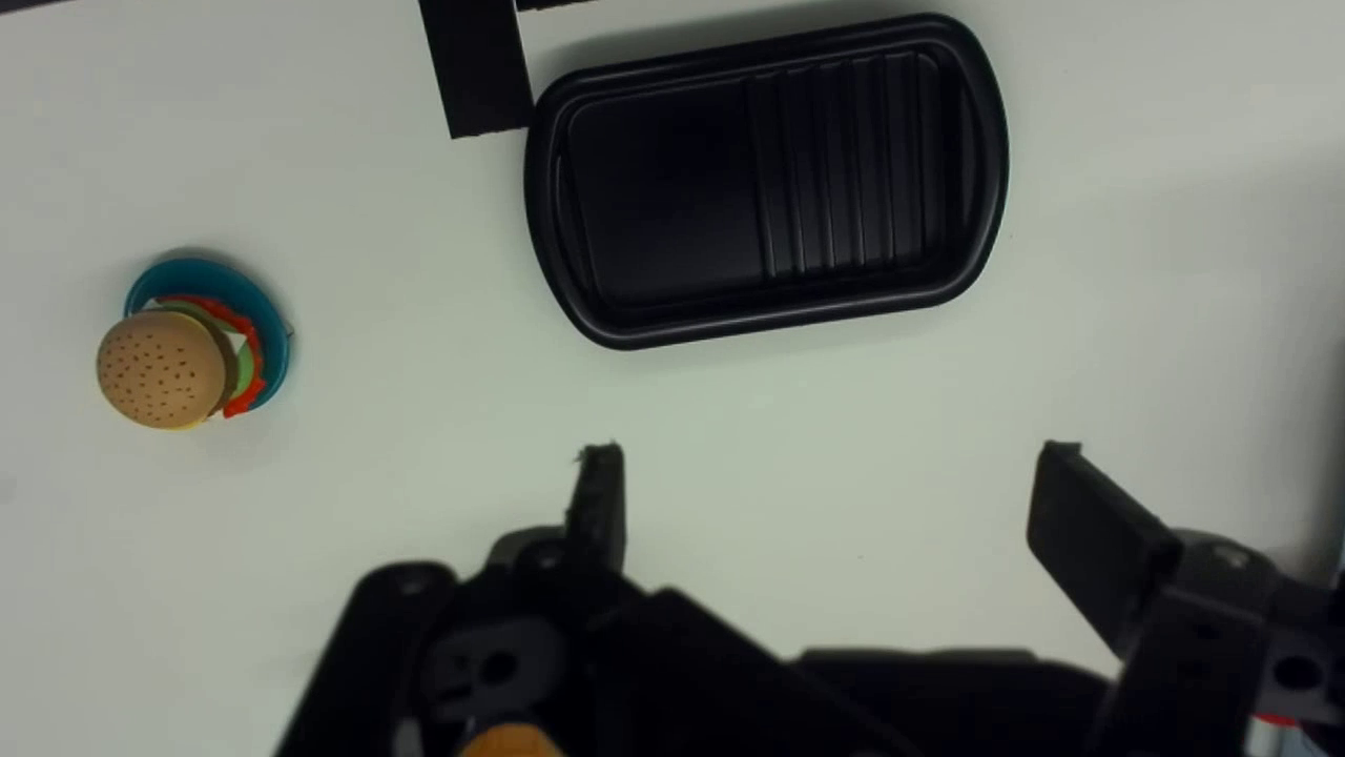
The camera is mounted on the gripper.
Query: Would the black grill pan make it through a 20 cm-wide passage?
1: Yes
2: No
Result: 1
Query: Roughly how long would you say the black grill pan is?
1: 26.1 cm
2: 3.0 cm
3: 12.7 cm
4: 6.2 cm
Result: 1
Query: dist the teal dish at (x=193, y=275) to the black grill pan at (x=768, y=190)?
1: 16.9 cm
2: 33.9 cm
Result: 2
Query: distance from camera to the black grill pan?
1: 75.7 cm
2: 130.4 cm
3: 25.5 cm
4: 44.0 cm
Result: 4
